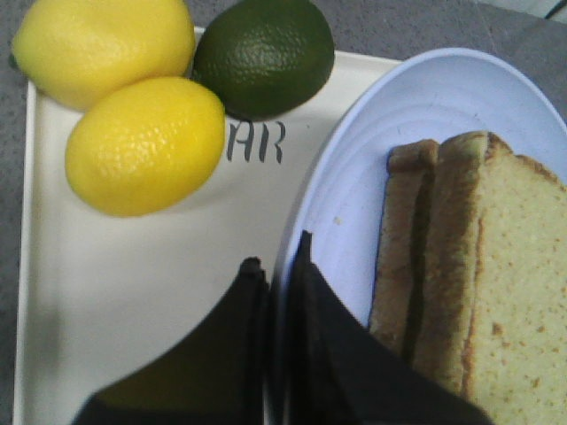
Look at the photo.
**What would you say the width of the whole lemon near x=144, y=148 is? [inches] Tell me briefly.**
It measures about 2.2 in.

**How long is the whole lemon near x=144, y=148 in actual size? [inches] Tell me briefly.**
Roughly 3.2 in.

